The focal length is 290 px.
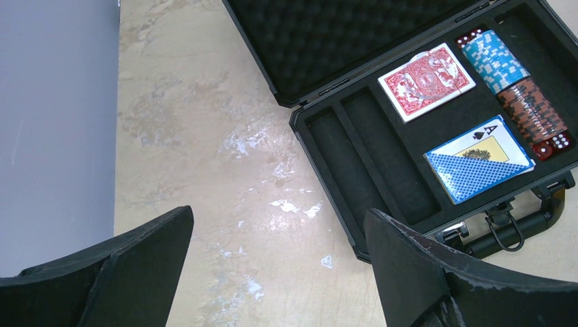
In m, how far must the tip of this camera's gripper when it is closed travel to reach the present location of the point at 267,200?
0.281

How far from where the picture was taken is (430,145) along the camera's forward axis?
0.340m

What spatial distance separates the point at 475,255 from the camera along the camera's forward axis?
0.343 metres

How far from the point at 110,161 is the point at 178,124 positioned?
0.135 meters

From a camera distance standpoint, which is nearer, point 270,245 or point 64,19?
point 270,245

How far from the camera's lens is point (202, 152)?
45.9 centimetres

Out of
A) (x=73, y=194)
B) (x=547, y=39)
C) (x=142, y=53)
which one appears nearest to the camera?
(x=547, y=39)

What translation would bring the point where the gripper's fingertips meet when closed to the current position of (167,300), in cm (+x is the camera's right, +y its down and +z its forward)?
(-4.3, 3.0, -3.0)

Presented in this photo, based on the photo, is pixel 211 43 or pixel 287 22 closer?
pixel 287 22

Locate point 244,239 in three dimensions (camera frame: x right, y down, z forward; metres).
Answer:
(-0.070, 0.108, 0.424)

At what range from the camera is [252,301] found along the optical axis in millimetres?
408

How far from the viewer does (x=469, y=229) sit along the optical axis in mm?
364

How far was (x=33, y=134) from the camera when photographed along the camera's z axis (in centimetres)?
38.8

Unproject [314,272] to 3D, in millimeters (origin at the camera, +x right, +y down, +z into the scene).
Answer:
(30, 145, 398)

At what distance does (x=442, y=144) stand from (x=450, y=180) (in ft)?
0.135

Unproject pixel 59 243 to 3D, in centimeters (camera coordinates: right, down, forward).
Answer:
(-32.6, 11.0, 40.6)

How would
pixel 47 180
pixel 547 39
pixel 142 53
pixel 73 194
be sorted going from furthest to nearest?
pixel 142 53
pixel 73 194
pixel 47 180
pixel 547 39

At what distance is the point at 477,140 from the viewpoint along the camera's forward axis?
32.3 cm

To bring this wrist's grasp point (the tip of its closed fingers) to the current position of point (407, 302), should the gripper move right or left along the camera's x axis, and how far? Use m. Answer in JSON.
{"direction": "right", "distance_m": 0.044}

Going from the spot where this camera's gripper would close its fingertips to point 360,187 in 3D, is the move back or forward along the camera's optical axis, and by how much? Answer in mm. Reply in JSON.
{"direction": "forward", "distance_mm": 224}

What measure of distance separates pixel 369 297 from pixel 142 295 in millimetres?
344

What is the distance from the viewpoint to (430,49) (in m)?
0.357

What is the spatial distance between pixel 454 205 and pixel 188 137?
1.262ft

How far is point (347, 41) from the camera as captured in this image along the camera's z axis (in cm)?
36.9

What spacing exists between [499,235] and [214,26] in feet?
1.677

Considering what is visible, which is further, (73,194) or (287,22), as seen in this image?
(73,194)

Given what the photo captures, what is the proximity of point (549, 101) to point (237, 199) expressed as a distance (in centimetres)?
40.2
